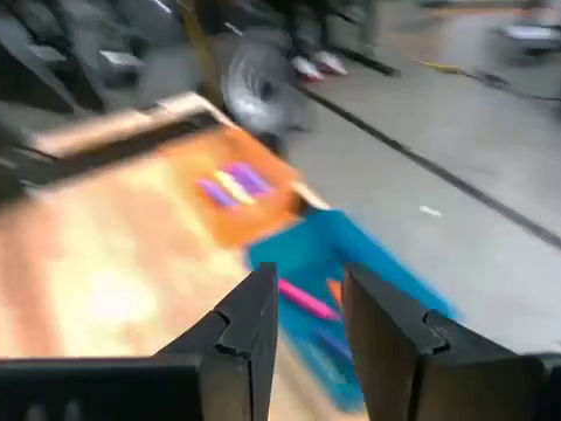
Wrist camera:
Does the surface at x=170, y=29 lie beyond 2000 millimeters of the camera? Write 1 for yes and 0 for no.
1
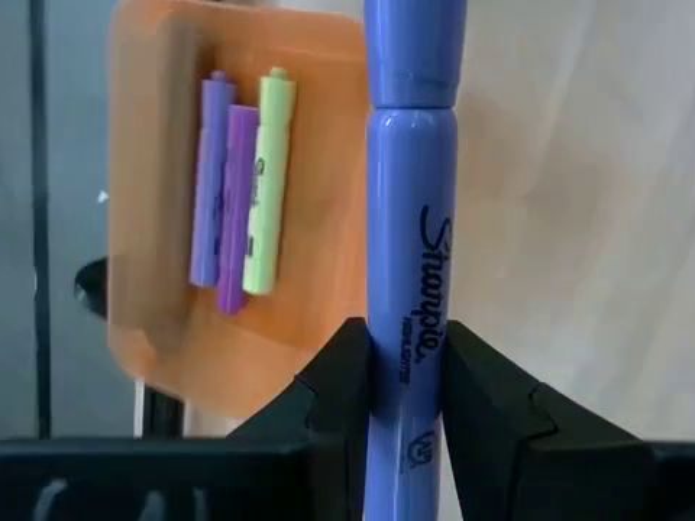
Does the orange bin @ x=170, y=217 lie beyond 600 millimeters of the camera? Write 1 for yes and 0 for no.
0
